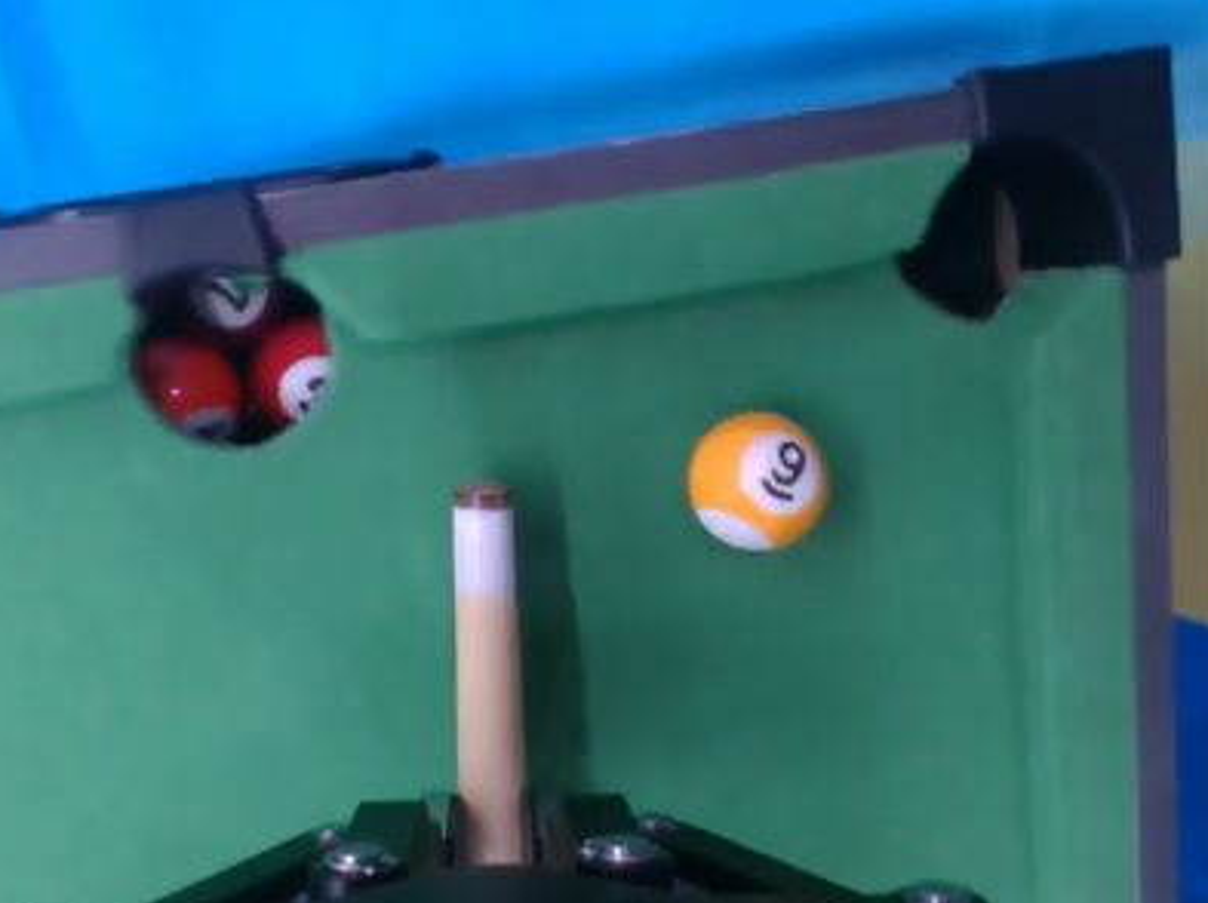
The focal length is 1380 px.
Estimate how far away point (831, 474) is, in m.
0.279
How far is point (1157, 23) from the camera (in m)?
0.326
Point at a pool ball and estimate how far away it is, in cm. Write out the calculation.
Position in the image: (757, 480)
Endpoints: (757, 413), (757, 551)
Apparent size = 551 - 413 = 138 px
True size ≈ 2.6 cm
Distance = focal length × true size / apparent size = 1380 × 2.6 / 138 = 26.0 cm
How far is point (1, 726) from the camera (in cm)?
26.3
